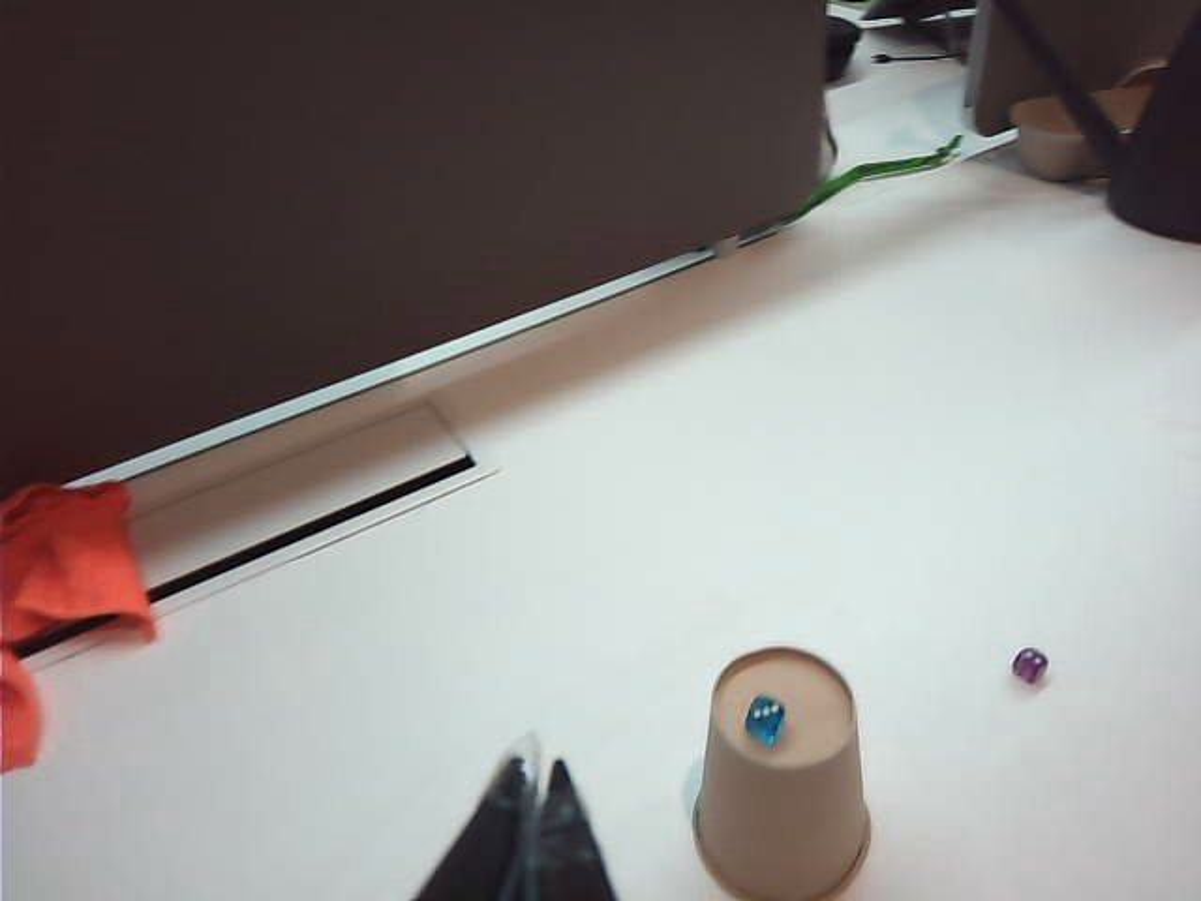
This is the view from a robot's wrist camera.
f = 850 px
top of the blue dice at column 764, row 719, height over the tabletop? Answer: roughly 9.8 cm
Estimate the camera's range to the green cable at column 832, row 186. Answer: roughly 85.9 cm
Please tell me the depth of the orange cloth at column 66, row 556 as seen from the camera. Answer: roughly 51.4 cm
